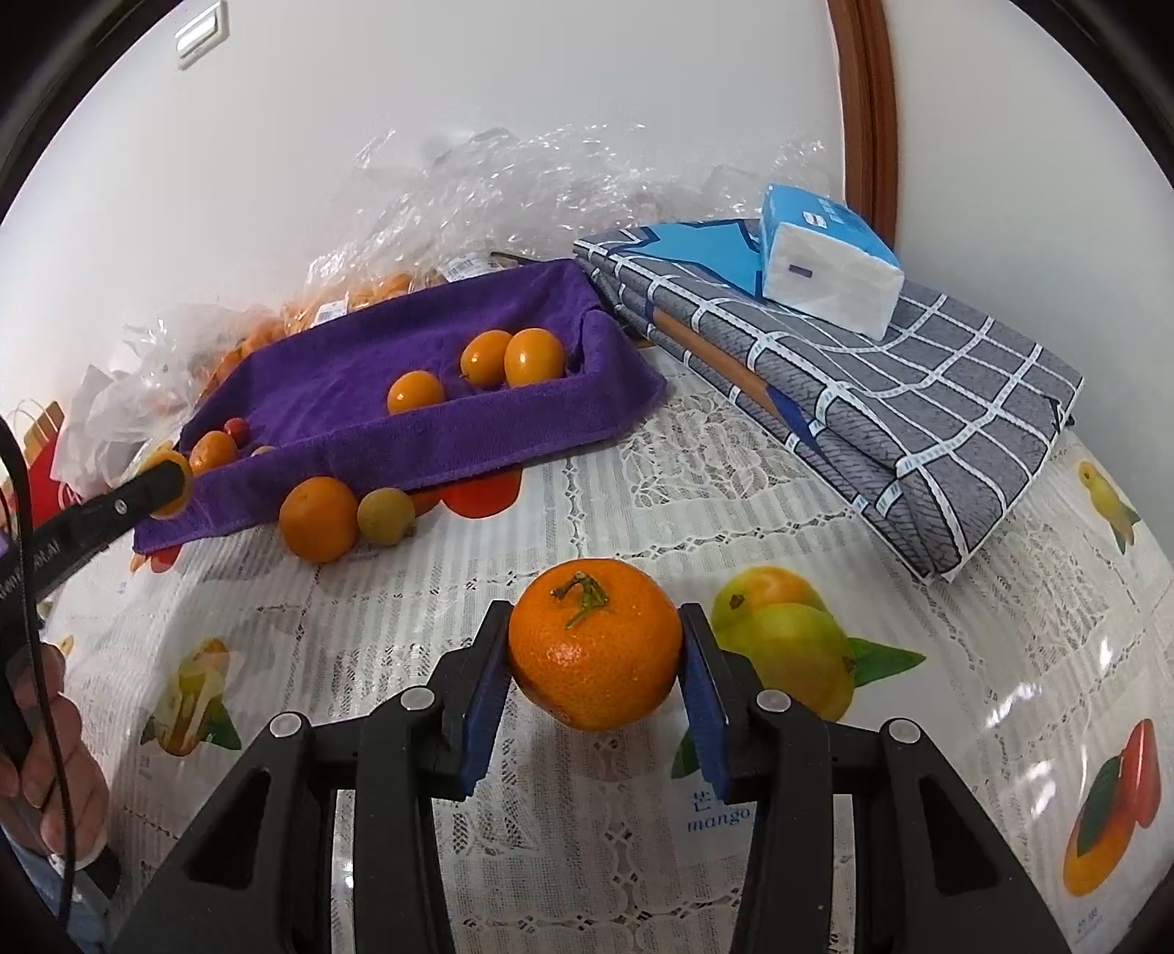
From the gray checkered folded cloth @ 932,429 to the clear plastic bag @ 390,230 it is 517 millimeters.
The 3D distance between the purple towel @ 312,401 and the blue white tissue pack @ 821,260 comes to 362 millimeters.
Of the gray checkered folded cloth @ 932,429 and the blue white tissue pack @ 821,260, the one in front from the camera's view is the gray checkered folded cloth.
